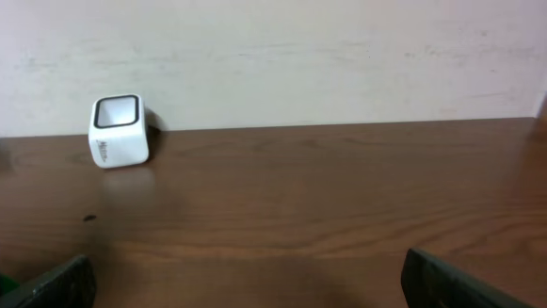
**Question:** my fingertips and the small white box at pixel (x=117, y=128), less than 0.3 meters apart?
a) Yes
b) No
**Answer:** b)

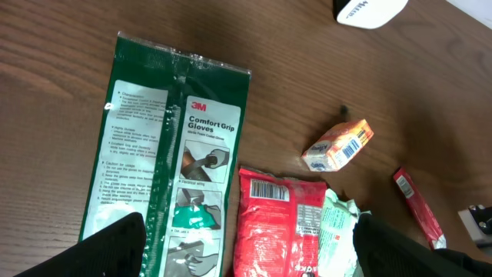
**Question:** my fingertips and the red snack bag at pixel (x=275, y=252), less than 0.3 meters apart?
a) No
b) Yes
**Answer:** b)

